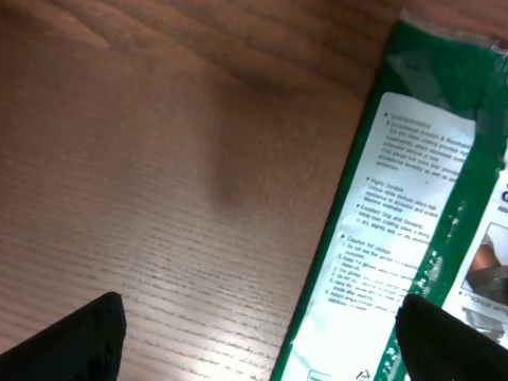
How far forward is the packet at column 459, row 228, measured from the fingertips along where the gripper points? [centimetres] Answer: Roughly 8.2 cm.
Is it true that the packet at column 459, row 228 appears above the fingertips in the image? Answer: Yes.
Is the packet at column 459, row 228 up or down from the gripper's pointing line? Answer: Move down.
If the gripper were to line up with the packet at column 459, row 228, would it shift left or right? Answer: Pretty sure it's right.
